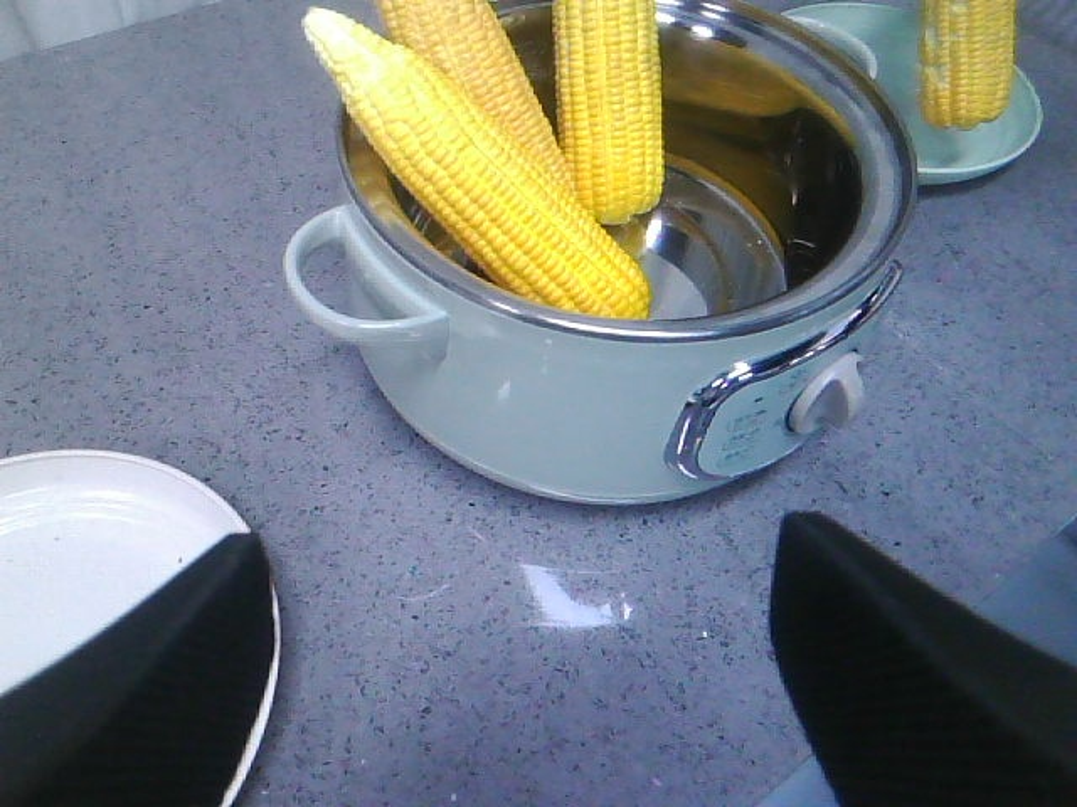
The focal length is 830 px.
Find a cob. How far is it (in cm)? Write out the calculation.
Pixel: (517, 219)
Endpoints: (429, 209), (508, 135)
Apparent size = sqrt((508 - 429)^2 + (209 - 135)^2) = 108 px
True size ≈ 4.4 cm
Depth = focal length * true size / apparent size = 830 * 4.4 / 108 = 33.8 cm
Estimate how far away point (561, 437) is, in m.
0.33
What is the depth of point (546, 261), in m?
0.34
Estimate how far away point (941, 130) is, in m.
0.59
